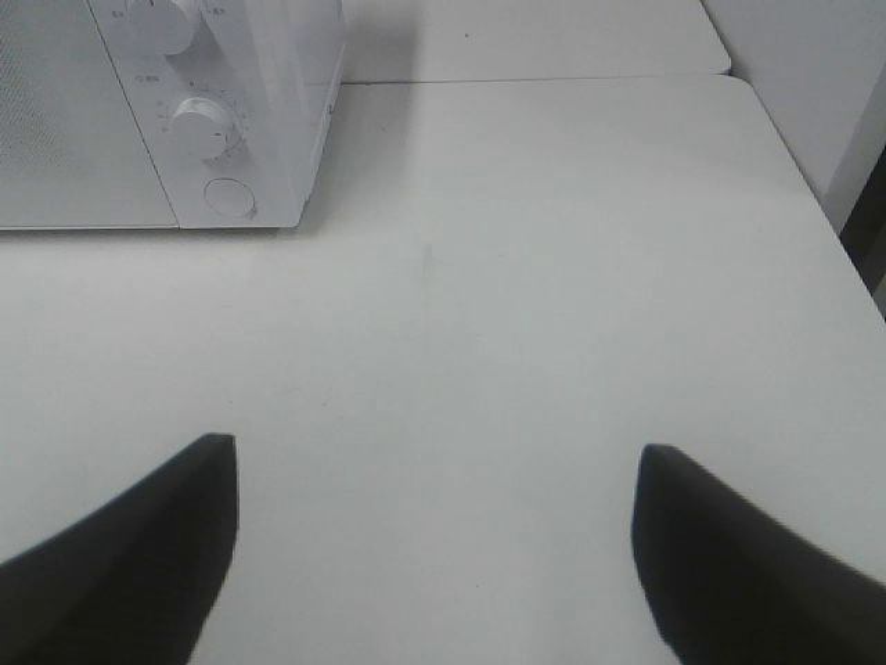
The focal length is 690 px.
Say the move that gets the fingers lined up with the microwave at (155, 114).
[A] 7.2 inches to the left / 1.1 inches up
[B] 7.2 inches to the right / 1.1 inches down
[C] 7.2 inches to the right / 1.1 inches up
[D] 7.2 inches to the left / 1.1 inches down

A

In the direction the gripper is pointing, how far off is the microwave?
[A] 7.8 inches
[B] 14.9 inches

B

